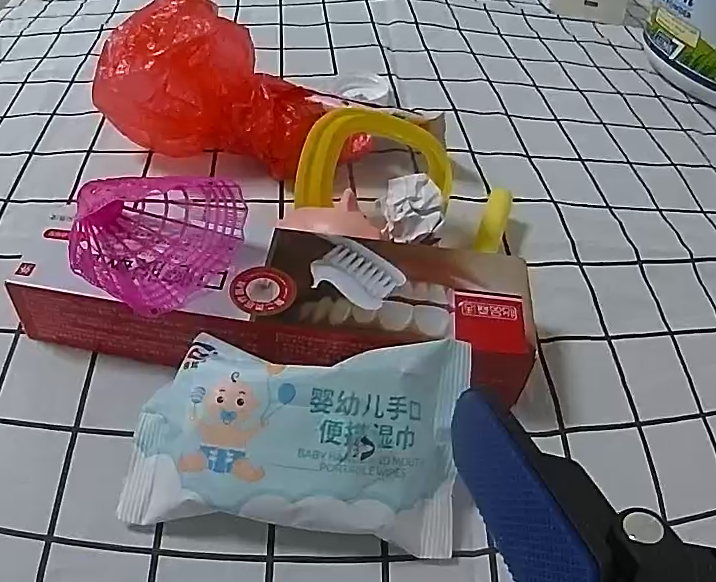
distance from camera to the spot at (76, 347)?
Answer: The camera is 242 millimetres from the spot at (76, 347).
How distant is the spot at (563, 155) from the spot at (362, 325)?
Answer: It's about 226 millimetres.
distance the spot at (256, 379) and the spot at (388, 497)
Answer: Roughly 58 millimetres.
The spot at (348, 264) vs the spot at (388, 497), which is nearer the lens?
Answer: The closer one is the spot at (388, 497).
